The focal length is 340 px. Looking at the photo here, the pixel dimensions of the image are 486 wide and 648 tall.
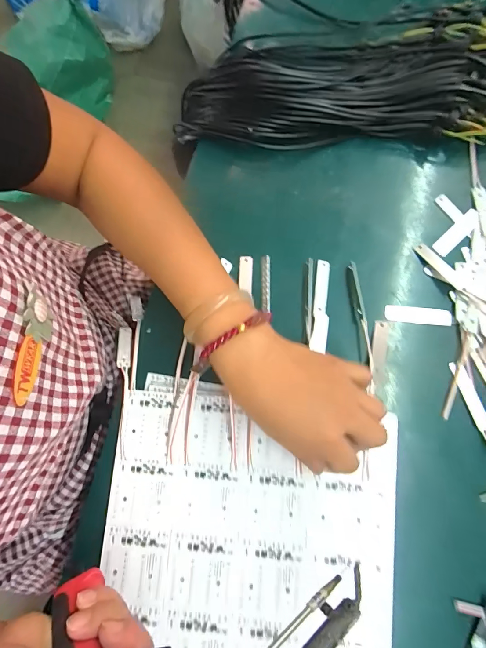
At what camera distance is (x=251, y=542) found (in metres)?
0.290

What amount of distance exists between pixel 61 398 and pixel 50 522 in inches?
8.73

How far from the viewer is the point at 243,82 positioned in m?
0.359

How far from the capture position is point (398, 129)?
1.199ft

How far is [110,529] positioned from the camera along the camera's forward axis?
0.296m

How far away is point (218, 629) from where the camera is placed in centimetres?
27.7

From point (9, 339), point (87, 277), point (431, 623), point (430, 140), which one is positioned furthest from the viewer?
point (87, 277)

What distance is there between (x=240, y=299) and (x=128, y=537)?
22.5 cm

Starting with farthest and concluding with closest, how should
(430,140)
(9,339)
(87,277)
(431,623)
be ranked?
(87,277) > (430,140) > (431,623) > (9,339)

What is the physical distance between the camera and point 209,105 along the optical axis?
382mm

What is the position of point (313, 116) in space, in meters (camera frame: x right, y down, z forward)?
(0.074, -0.219, 0.362)

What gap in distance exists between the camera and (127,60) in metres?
1.292

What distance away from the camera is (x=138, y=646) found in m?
0.211

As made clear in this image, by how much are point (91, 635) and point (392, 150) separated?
1.587 feet

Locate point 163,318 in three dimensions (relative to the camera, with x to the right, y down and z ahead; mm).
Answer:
(-81, -6, 349)

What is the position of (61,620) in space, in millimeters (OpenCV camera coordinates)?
(-118, 193, 224)

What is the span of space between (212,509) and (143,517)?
6.0 cm

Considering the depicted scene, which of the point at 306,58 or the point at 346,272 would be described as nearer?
the point at 346,272

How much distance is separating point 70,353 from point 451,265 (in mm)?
355

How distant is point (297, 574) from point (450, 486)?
0.152 metres

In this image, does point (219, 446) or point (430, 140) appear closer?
point (219, 446)

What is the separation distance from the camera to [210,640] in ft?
0.898
